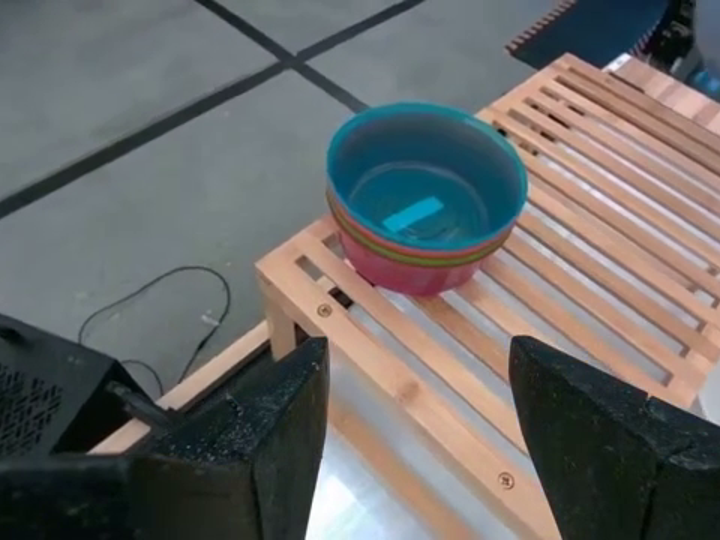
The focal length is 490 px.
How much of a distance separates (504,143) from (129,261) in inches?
56.65

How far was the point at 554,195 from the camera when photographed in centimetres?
38.5

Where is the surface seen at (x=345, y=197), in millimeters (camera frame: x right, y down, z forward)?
(-9, -47, 315)

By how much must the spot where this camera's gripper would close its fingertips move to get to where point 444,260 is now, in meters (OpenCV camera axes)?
(0.034, -0.026, 0.166)

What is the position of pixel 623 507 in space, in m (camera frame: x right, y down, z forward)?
(0.036, 0.033, 0.064)

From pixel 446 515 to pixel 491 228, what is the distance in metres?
0.248

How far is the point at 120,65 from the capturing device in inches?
80.86

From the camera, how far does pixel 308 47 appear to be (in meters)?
2.229

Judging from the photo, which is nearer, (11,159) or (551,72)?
(551,72)

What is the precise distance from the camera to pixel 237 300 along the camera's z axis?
4.725 ft

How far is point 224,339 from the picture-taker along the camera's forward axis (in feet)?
4.479

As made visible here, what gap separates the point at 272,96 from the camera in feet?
6.574

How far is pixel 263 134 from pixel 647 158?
163.8 centimetres

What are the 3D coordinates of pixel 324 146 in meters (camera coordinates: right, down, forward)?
(-0.132, -0.469, 1.854)

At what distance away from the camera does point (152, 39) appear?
85.18 inches

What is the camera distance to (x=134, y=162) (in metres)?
1.743

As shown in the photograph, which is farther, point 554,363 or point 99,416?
point 99,416

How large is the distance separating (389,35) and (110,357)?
2105 mm

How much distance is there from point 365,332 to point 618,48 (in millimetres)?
2804

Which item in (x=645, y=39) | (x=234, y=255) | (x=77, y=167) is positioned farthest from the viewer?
(x=645, y=39)

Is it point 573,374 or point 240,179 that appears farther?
point 240,179

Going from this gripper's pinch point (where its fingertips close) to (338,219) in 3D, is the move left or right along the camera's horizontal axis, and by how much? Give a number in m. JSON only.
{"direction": "left", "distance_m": 0.027}

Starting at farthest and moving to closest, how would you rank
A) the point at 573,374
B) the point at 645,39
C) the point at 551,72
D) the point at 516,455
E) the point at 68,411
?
the point at 645,39 → the point at 68,411 → the point at 551,72 → the point at 516,455 → the point at 573,374

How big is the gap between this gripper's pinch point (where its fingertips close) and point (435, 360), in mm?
189

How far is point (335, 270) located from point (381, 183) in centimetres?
6.7

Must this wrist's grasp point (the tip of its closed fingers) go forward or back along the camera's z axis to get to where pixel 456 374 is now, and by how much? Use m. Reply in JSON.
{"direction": "forward", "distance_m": 0.179}

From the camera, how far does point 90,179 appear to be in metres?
1.690
